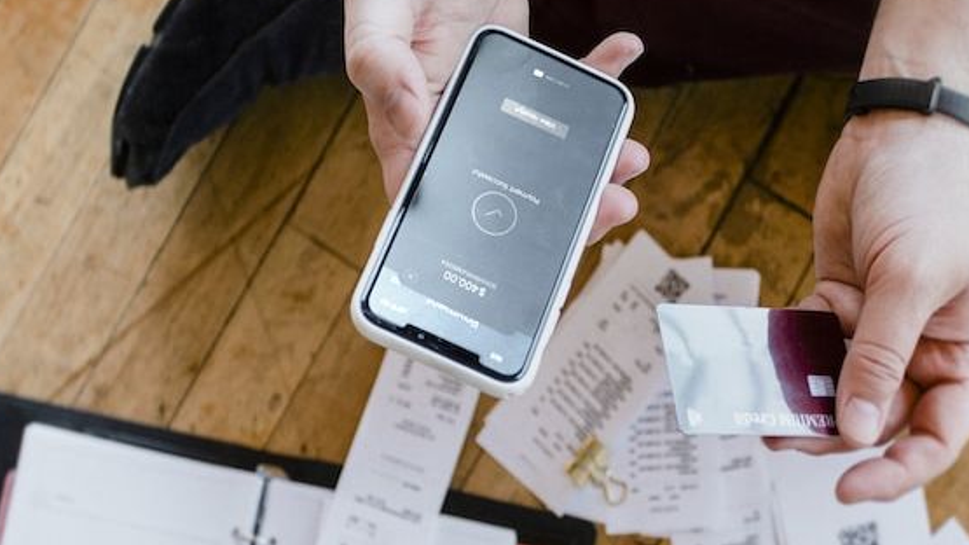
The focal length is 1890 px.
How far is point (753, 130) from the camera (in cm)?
108.2
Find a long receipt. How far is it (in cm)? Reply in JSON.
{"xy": [379, 542], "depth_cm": 102.4}
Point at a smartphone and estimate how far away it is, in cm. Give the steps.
Pixel: (493, 212)
Edge pixels: (433, 365), (556, 51)
Size in the image = √((556 − 433)² + (365 − 51)²) = 337 px
Real size ≈ 14.3 cm
Depth = focal length × real size ÷ size in the image = 1890 × 14.3 ÷ 337 = 80.2 cm
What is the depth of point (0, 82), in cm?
106.8
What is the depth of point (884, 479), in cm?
86.9
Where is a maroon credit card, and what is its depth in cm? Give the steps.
Pixel: (753, 369)
Edge pixels: (664, 353), (837, 381)
Size in the image = √((837 − 664)² + (381 − 353)²) = 175 px
Real size ≈ 7.7 cm
Depth = focal length × real size ÷ size in the image = 1890 × 7.7 ÷ 175 = 83.2 cm
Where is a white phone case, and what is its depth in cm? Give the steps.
Pixel: (566, 269)
Edge pixels: (430, 364), (573, 60)
Size in the image = √((573 − 430)² + (364 − 60)²) = 336 px
Real size ≈ 14.0 cm
Depth = focal length × real size ÷ size in the image = 1890 × 14.0 ÷ 336 = 78.8 cm
